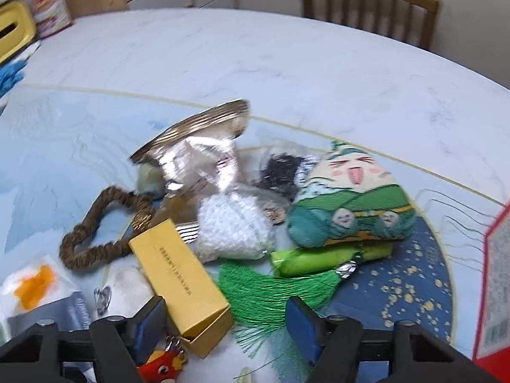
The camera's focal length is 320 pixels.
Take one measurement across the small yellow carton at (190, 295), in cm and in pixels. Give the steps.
Actual size: about 7.9 cm
Edge pixels: (150, 228), (218, 342)
Size in pixels = sqrt((218 - 150)^2 + (342 - 228)^2) = 133 px
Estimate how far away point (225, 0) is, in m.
0.948
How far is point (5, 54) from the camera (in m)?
0.511
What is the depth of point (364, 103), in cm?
29.2
